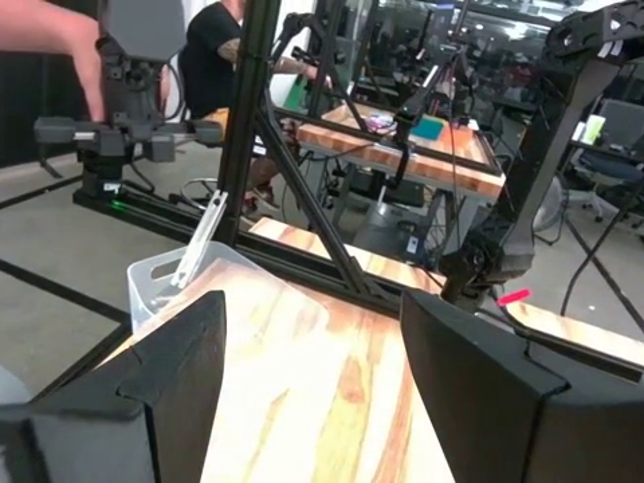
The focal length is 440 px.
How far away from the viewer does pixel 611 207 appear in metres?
4.438

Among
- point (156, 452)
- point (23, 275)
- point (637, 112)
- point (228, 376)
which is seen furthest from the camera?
point (637, 112)

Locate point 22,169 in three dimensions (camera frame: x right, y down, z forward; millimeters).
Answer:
(-1963, -470, 2666)

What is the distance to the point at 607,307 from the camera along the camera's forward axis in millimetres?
2872

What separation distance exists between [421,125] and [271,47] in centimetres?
150.8

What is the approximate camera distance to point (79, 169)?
2889mm

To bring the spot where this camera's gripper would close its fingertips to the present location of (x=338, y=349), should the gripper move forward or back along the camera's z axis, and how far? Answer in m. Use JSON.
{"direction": "forward", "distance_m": 0.439}

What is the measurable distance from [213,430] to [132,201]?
47.4 centimetres

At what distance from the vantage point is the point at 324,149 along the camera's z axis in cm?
162.8

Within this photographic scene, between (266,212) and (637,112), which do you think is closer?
(266,212)

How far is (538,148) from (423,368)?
50.3 centimetres

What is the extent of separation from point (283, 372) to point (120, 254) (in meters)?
1.874

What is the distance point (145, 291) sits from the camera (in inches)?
18.88

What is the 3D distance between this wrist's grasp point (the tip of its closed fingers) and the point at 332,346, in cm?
45.6

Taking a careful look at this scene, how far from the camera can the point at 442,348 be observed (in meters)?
0.088

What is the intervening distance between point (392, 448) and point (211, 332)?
0.405 m

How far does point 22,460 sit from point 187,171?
11.224 ft

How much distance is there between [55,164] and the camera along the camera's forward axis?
285.9cm

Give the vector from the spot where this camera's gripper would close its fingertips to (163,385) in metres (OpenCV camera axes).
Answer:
(-0.023, 0.003, -0.049)

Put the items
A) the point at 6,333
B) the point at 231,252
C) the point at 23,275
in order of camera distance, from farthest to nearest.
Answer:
the point at 23,275
the point at 6,333
the point at 231,252

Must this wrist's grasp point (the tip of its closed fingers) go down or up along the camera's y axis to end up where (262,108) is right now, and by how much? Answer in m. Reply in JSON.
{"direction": "up", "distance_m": 0.194}

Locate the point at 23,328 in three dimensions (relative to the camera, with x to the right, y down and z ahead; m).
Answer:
(-1.099, 0.320, 1.503)

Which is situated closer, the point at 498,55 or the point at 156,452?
the point at 156,452

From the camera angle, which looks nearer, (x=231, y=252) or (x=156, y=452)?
(x=156, y=452)

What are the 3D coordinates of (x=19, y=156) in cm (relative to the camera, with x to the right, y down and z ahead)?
(-194.6, -54.8, 261.6)

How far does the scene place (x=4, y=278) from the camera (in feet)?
5.611

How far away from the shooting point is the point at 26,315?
5.120 feet
